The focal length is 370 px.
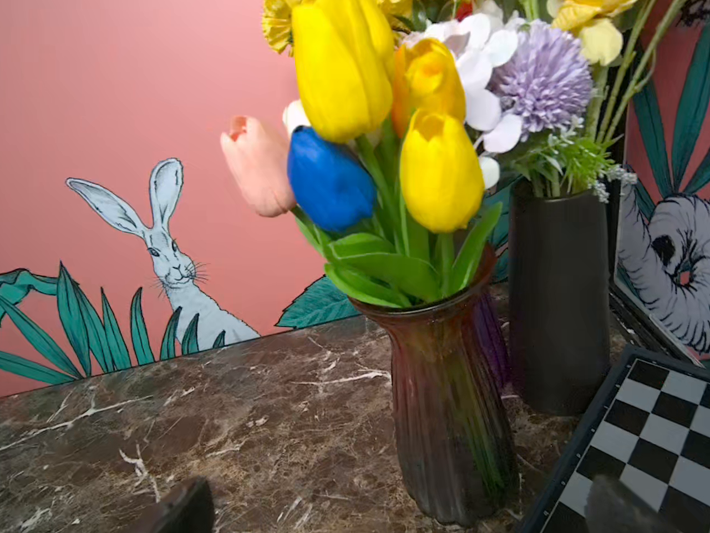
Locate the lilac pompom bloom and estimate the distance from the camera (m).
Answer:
(541, 75), 0.192 m

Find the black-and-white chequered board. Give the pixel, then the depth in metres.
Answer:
(677,458), 0.253 metres

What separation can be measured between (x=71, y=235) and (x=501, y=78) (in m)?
0.662

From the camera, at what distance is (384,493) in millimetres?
349

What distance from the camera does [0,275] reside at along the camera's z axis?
0.654 meters

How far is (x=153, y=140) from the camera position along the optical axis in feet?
1.822

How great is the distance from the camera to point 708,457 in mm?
246

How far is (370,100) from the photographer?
0.152m

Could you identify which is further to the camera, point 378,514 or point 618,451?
point 378,514

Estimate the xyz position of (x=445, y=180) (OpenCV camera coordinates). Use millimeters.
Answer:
(39, -33, 153)

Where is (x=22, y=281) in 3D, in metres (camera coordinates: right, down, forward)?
(-0.524, 0.023, 0.658)

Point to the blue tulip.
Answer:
[330, 180]

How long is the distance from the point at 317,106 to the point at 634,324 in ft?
1.754

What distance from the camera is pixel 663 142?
1.322 feet

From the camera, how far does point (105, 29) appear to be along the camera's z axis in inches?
19.75

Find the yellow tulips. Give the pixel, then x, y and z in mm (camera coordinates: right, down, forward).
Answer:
[341, 53], at (-4, -74, 142)

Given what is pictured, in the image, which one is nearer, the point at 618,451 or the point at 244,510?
the point at 618,451

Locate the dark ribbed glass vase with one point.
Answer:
[444,411]

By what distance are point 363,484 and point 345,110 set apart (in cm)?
33.5

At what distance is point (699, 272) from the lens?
14.86 inches

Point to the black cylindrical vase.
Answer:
(558,294)

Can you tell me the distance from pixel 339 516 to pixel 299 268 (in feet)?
1.190
